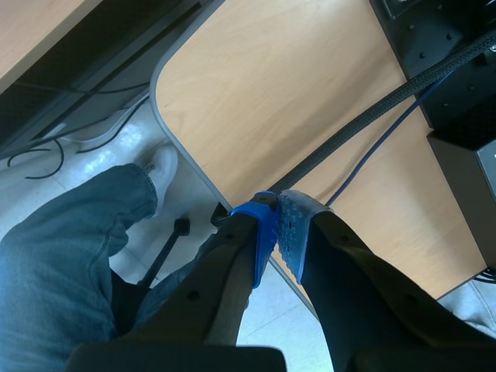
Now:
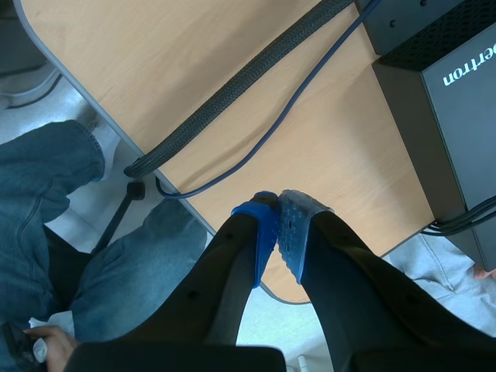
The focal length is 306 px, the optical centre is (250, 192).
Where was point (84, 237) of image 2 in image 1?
[132, 269]
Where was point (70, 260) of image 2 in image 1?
[127, 292]
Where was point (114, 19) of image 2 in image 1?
[221, 107]
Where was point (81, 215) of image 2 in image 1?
[131, 250]
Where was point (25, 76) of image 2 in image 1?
[93, 125]
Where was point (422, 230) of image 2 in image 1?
[475, 277]
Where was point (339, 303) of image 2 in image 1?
on the gripper
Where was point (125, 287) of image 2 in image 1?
hidden
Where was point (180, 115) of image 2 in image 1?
[265, 177]
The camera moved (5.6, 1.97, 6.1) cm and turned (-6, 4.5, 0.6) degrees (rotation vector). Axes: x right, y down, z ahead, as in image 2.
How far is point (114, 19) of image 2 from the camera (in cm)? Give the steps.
Same point in image 1: (221, 107)
Lens distortion: small
Corrected for the turn = (221, 107) rotated by (6, -4.5, -0.6) degrees = (194, 71)
Disparity in x = 194 − 114 = 80 px
Pixels from centre = 194 − 250 = -56 px
Depth = (focal length × move right − pixels from centre × move ahead) ÷ disparity = (306 × 5.6 − (-56) × 6.1) ÷ 80 = (1713.6 − (-341.6)) ÷ 80 = 2055.2 ÷ 80 = 25.7 cm
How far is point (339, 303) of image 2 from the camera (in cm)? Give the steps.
Same point in image 1: it moves with the camera, so can't triangulate
Estimated depth ≈ 8.6 cm
